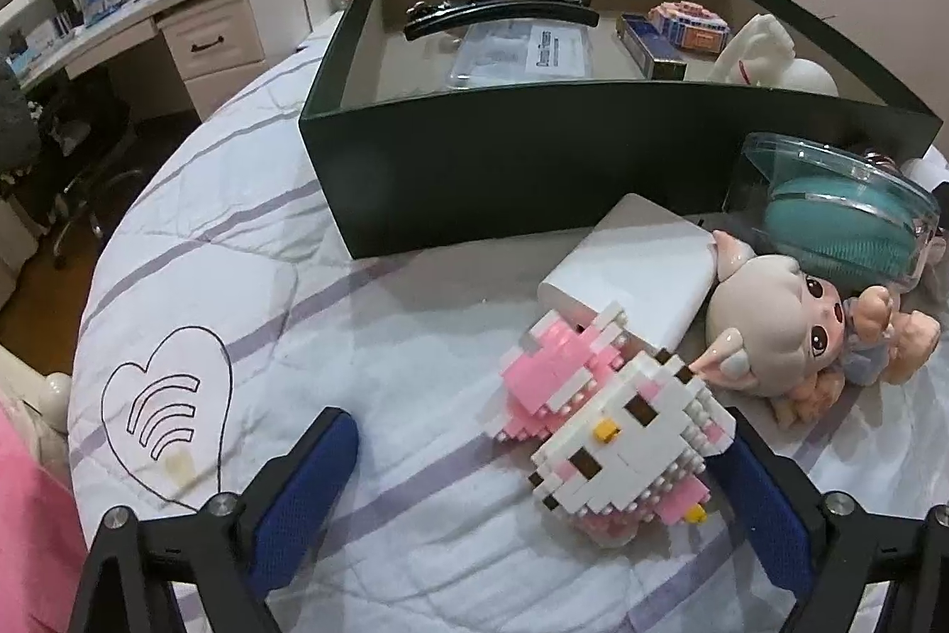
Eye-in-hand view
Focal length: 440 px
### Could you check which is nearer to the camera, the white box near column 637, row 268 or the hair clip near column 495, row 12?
white box

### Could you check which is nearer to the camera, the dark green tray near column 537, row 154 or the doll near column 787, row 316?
doll

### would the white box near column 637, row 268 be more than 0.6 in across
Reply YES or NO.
YES.

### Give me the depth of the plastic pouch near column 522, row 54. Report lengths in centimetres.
15.8

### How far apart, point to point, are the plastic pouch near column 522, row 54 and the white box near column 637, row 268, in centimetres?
10.4

